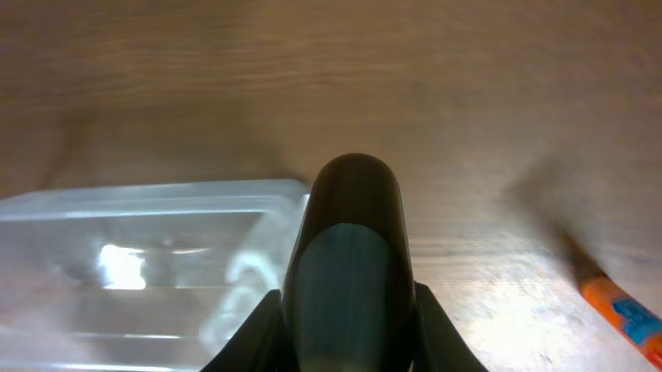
Can you see whether point column 143, row 273 or point column 614, row 151 is farther from the camera? Answer in JSON.
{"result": "point column 143, row 273"}
For my depth test, please say which of point column 423, row 57 and point column 54, row 190 is the farther object. Answer in JSON.
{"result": "point column 54, row 190"}
When you look at this picture and think about how far things are from the camera, which would you say is nearer, point column 350, row 333 or point column 58, row 64? Answer in JSON.
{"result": "point column 350, row 333"}
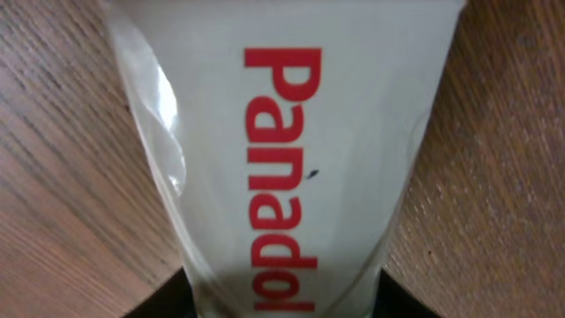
Can you see whether point column 153, row 218 or point column 240, row 279 is farther from the camera? Answer in JSON.
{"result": "point column 153, row 218"}
For my depth test, please say which of point column 162, row 215 and point column 531, row 22 is the farther object. Answer in JSON.
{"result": "point column 162, row 215"}
When you look at this picture and think about how far things are from the camera, which would you say is nearer, point column 537, row 148 or point column 351, row 283? Answer in JSON.
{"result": "point column 351, row 283"}
